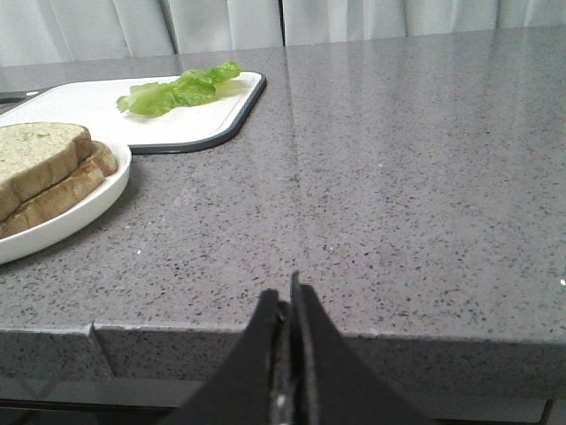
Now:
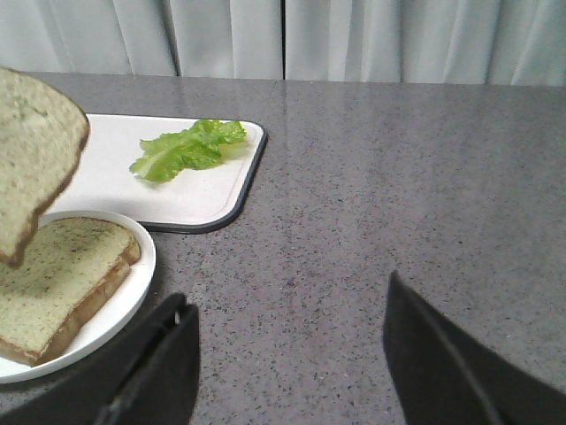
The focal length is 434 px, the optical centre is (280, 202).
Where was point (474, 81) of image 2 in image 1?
[484, 28]
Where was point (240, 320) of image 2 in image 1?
[235, 211]
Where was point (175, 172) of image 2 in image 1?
[167, 108]
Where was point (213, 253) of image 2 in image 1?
[206, 165]
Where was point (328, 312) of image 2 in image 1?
[337, 197]
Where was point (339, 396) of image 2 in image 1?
[354, 262]
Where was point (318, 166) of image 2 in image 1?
[322, 96]
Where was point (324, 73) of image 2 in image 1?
[325, 36]
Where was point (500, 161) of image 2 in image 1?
[523, 74]
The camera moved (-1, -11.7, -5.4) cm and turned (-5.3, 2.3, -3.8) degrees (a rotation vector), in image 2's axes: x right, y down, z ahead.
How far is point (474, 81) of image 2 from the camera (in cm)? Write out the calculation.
In image 1: (484, 28)
Lens distortion: small
Without the rotation = (484, 28) rotated by (5.3, -2.3, 3.8) degrees = (484, -3)
Shift in y = -3 − 81 = -84 px
Pixels from centre = -3 − 202 = -205 px
Depth = (focal length × move down − pixels from centre × move ahead) / shift = (434 × (-11.7) − (-205) × (-5.4)) / (-84) = (-5077.8 − 1107) / (-84) = -6184.8 / (-84) = 73.6 cm
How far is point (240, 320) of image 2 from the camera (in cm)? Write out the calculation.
In image 1: (235, 211)
Lens distortion: small
Without the rotation = (235, 211) rotated by (5.3, -2.3, 3.8) degrees = (218, 167)
Shift in y = 167 − 320 = -153 px
Pixels from centre = 167 − 202 = -35 px
Depth = (focal length × move down − pixels from centre × move ahead) / shift = (434 × (-11.7) − (-35) × (-5.4)) / (-153) = (-5077.8 − 189) / (-153) = -5266.8 / (-153) = 34.4 cm
